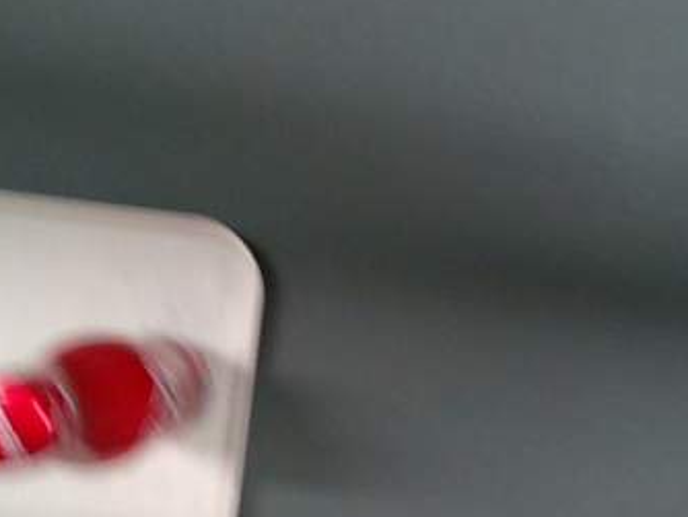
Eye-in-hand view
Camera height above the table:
41.8 cm
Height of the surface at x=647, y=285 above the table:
0.0 cm
